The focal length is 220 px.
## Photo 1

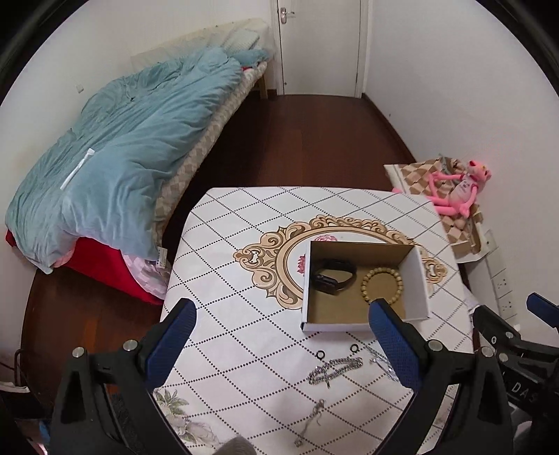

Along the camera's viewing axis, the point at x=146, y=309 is 77.4 centimeters out.
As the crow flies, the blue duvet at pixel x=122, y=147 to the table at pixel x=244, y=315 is 47.2 centimeters.
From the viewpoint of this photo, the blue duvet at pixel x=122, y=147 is 37.7 centimeters away.
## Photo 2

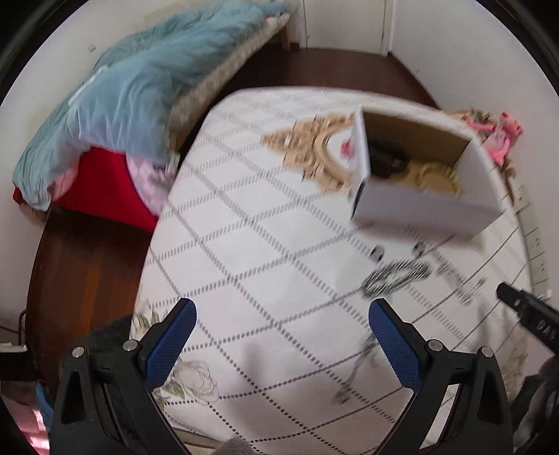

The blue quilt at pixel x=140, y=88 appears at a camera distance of 26.0 centimeters.
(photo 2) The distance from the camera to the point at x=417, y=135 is 21.8 centimeters.
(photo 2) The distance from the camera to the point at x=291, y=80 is 121.3 centimeters.
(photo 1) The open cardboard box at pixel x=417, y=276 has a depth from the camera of 27.9 centimeters.
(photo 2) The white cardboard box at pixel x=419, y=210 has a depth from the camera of 18.2 centimeters.
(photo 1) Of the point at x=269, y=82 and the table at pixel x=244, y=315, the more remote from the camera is the point at x=269, y=82.
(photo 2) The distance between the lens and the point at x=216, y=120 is 33.9 centimeters.
